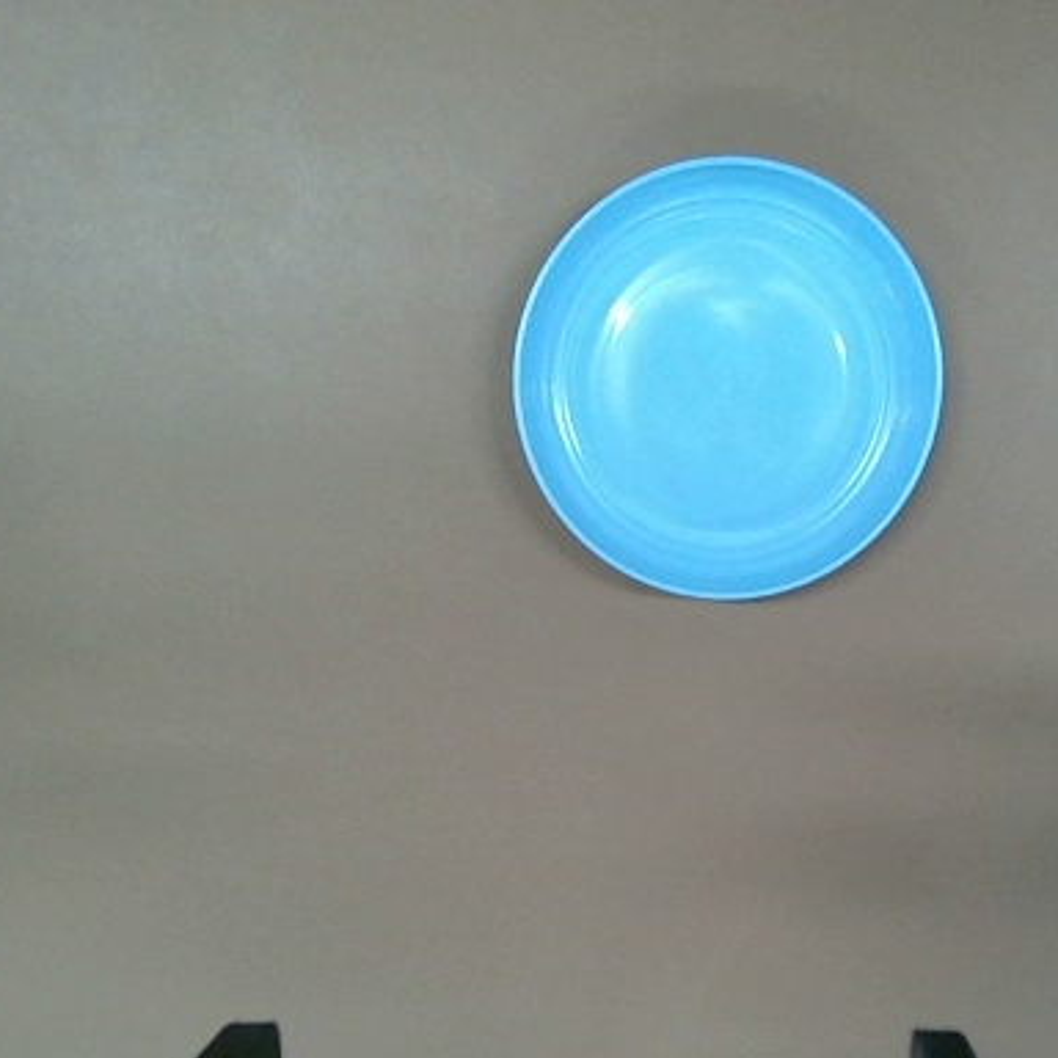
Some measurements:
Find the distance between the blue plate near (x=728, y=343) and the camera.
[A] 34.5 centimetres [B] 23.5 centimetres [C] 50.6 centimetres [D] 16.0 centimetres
C
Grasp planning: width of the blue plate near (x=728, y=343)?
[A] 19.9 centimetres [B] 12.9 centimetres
A
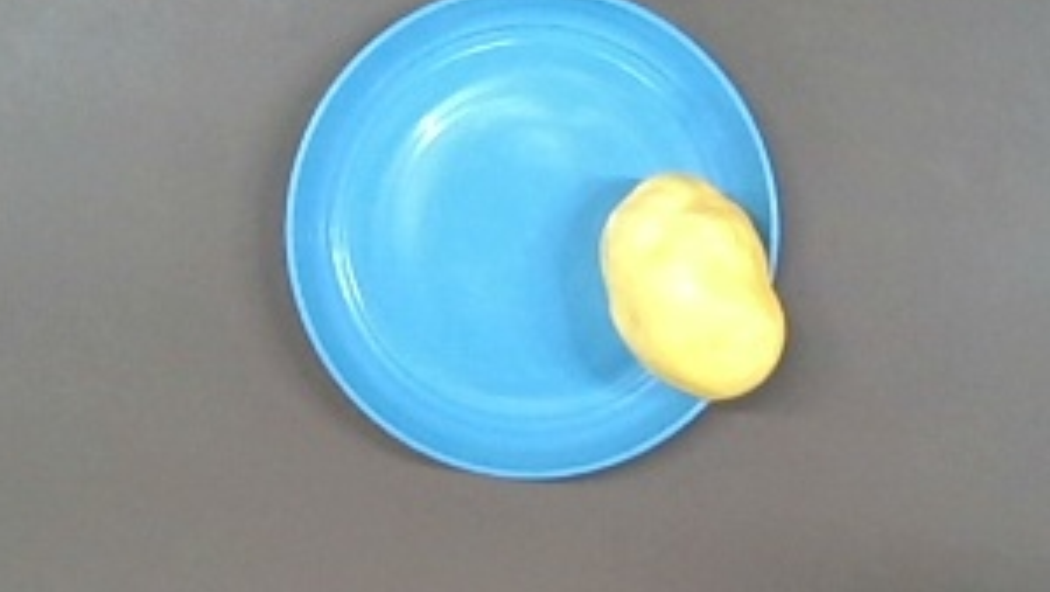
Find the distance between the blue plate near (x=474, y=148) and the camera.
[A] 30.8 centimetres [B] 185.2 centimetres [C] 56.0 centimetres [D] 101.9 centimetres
C
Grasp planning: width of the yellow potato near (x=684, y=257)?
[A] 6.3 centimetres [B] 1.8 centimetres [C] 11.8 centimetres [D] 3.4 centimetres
A
